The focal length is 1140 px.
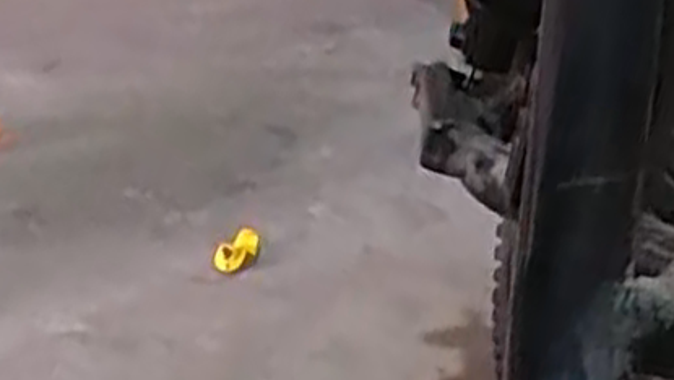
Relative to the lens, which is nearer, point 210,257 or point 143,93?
point 210,257

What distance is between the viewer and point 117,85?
1205 millimetres

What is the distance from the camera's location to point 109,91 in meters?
1.201

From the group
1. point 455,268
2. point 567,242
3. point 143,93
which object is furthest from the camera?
point 143,93

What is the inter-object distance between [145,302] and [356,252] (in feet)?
0.520

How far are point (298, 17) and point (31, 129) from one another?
33.0 centimetres

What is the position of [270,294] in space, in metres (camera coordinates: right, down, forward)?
(-0.047, 0.076, 0.829)

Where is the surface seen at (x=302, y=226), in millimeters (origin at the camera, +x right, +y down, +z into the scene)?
(-26, 29, 899)

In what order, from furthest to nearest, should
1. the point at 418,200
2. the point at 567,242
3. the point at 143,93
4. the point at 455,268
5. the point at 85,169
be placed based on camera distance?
the point at 143,93
the point at 85,169
the point at 418,200
the point at 455,268
the point at 567,242

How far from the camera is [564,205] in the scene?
0.289 metres

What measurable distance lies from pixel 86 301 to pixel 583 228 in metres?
0.626

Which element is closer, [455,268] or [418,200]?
[455,268]

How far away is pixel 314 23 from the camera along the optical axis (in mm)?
1333

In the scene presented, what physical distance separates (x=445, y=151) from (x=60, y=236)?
0.561 m

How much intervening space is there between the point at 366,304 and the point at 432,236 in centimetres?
10.8

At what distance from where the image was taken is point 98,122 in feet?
3.798

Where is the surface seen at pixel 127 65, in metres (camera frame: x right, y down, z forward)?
(-0.216, -0.128, 1.228)

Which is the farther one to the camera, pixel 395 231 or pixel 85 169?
pixel 85 169

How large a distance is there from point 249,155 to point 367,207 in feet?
0.473

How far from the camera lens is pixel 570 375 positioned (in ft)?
0.915

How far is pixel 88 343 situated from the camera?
31.49 inches

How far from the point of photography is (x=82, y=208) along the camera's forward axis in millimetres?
1000

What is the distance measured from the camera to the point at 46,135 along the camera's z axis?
1.154 m
